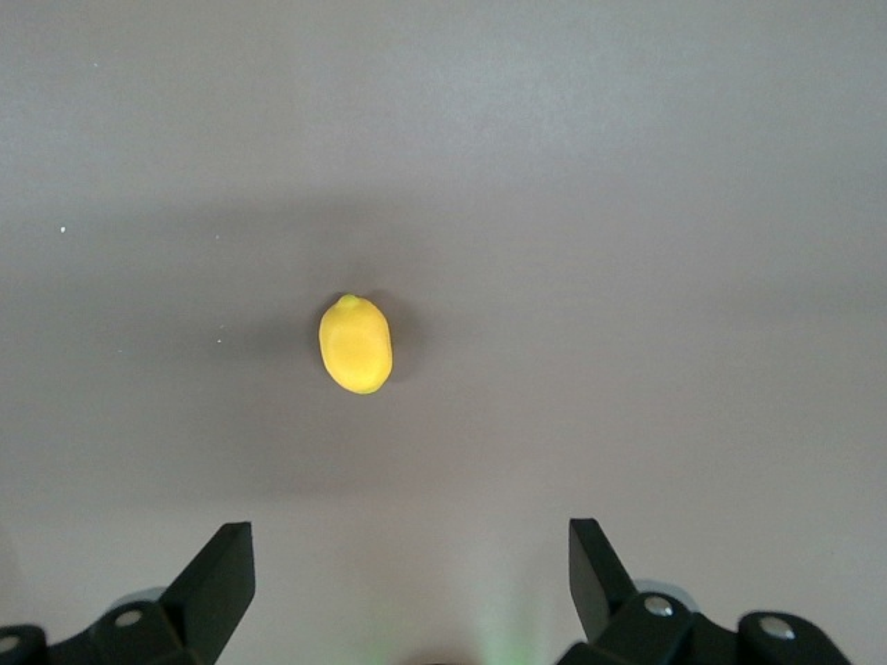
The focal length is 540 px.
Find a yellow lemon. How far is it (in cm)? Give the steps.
Location: (355, 338)
Opposite edges: (349, 294), (361, 394)
Apparent size = sqrt((361 - 349)**2 + (394 - 294)**2) = 101 px
Actual size ~ 8.6 cm
Distance = focal length * actual size / apparent size = 540 * 8.6 / 101 = 46.0 cm
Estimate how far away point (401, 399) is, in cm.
52.6
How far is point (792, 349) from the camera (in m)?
0.522
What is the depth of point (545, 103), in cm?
44.0
